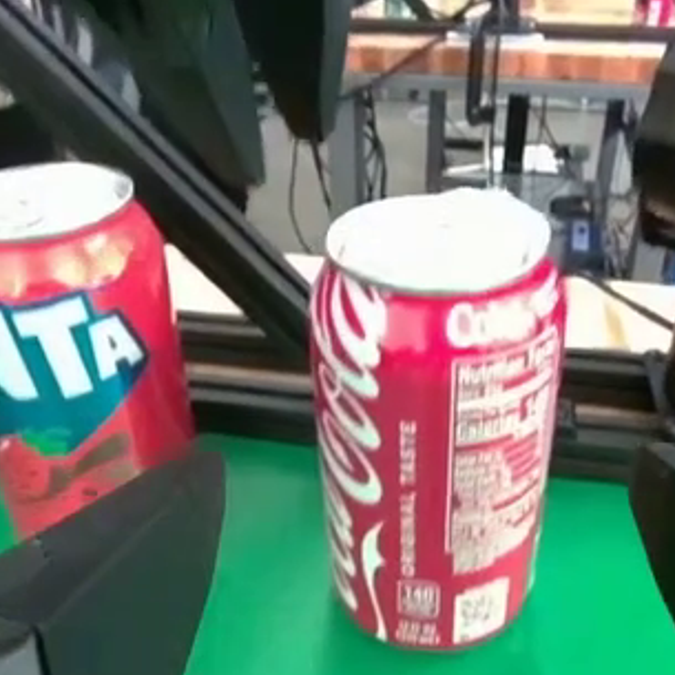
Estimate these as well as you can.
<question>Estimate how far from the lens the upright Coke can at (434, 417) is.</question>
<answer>Looks like 165 mm.</answer>
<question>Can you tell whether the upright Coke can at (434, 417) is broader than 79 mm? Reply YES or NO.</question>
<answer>NO.</answer>
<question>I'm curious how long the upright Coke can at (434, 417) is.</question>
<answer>Approximately 129 mm.</answer>
